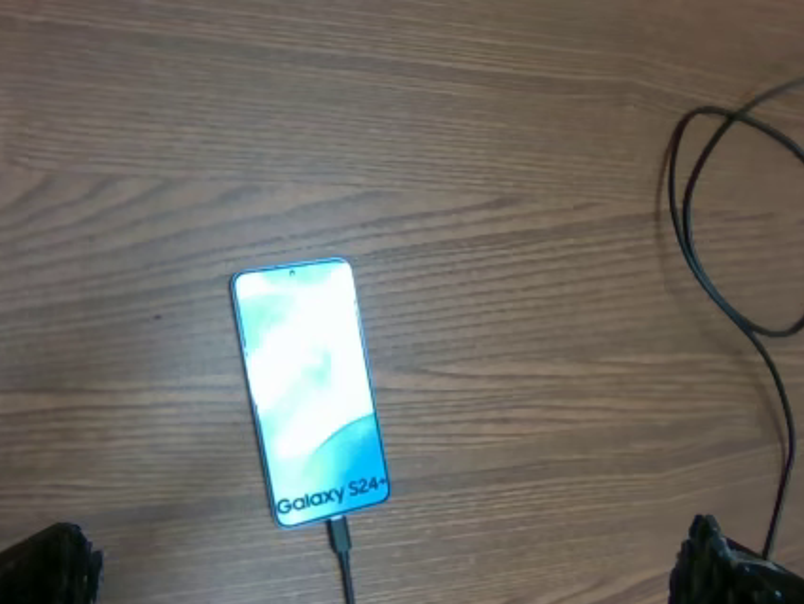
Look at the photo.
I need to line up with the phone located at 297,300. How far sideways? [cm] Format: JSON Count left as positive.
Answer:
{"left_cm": 5.9}
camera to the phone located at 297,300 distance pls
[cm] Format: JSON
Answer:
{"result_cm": 38.1}
